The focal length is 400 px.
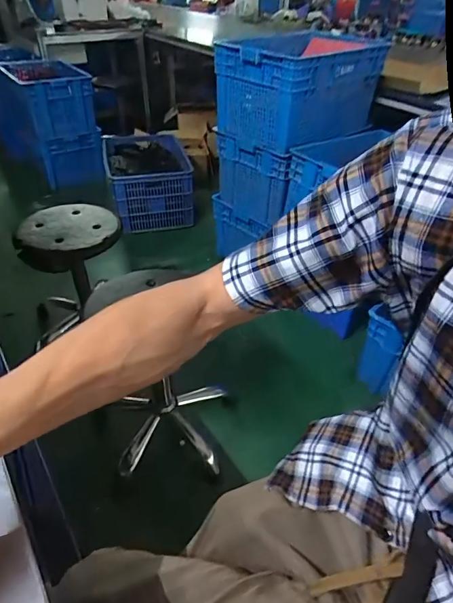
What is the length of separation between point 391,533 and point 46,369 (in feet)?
1.195

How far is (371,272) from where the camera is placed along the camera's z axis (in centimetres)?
31.0

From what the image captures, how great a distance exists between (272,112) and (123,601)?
130.2 cm

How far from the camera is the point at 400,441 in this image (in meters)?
0.365

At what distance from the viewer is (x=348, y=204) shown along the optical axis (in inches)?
11.89

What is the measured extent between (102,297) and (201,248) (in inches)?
46.91

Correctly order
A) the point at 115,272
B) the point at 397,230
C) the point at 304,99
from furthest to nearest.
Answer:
the point at 115,272 → the point at 304,99 → the point at 397,230

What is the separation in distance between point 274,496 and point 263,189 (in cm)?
124.9

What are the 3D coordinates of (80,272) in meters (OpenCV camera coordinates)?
(-0.460, -0.093, 1.254)

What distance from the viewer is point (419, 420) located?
32.5 cm

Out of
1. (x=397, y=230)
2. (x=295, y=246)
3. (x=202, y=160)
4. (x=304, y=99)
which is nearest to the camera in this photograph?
(x=397, y=230)

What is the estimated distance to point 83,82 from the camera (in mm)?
2220

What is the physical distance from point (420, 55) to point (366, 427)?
2.406 m

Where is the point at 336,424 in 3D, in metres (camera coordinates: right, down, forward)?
(0.139, 0.155, 0.503)

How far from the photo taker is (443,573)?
0.352 metres

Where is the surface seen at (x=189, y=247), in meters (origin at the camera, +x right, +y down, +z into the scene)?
(-0.197, -0.288, 2.130)

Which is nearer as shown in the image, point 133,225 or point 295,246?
point 295,246

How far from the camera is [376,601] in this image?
0.346 meters

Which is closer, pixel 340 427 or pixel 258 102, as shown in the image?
pixel 340 427

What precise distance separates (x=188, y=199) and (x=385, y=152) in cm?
185.3

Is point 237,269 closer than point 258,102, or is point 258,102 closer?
point 237,269

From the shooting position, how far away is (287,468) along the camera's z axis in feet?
1.623

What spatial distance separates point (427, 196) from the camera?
0.868 feet
